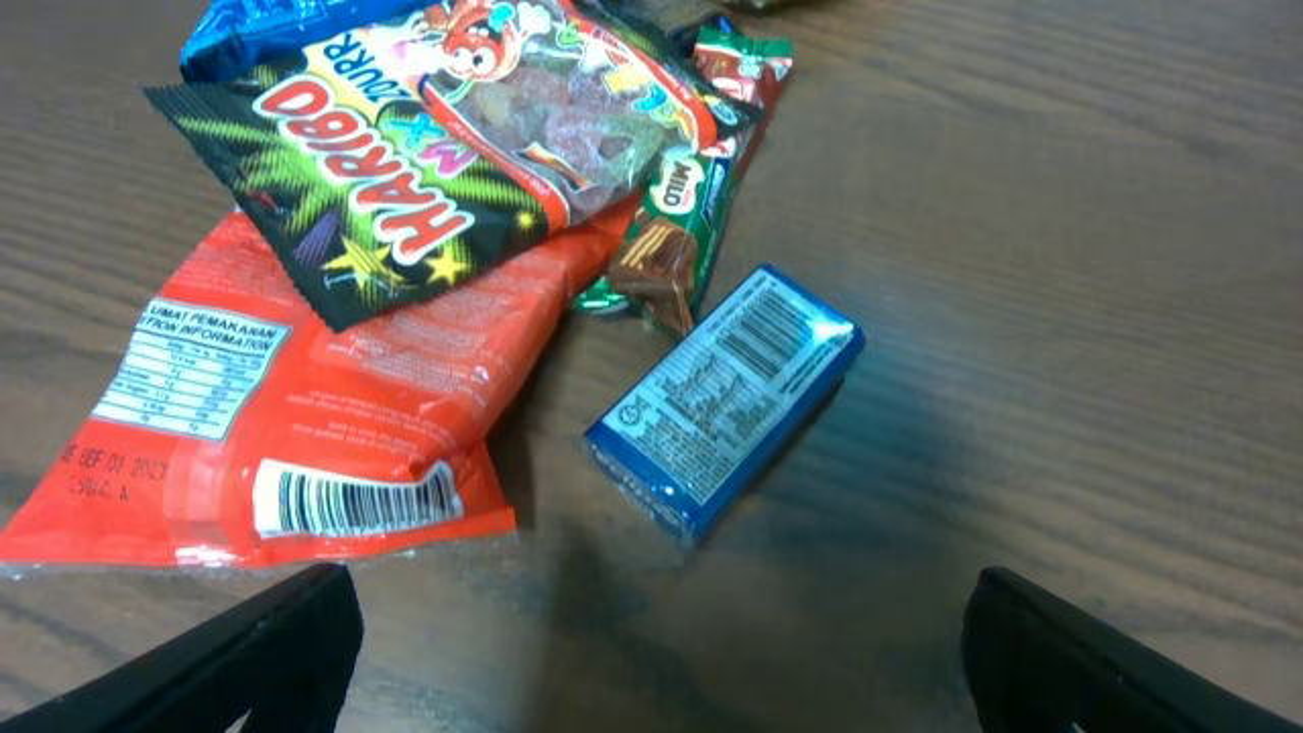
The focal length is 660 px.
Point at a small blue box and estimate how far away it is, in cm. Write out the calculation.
Position in the image: (699, 426)
Opposite edges: (631, 498), (814, 296)
Size in the image = √((814 − 631)² + (498 − 296)²) = 273 px
Real size ≈ 7.7 cm
Depth = focal length × real size ÷ size in the image = 660 × 7.7 ÷ 273 = 18.6 cm
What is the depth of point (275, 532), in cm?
14.0
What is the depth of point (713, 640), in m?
0.168
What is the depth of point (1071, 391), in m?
0.205
